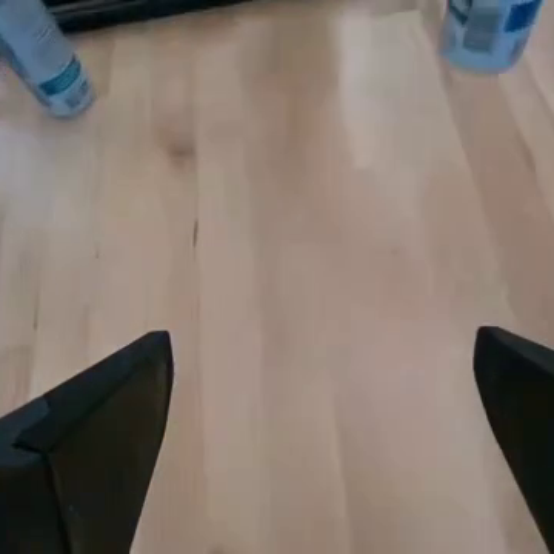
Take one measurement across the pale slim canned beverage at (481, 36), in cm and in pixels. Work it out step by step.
Real span ≈ 5.4 cm
Edge pixels: (442, 36), (528, 36)
Apparent span = 528 - 442 = 86 px
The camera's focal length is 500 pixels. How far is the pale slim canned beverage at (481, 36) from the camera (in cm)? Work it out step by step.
Depth = focal length × real span / apparent span = 500 × 5.4 / 86 = 31.4 cm
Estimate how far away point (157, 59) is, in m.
0.535
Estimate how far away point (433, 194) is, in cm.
41.7
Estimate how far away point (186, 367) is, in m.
0.383
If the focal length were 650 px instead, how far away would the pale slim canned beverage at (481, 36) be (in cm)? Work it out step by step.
Depth = focal length × real span / apparent span = 650 × 5.4 / 86 = 40.8 cm
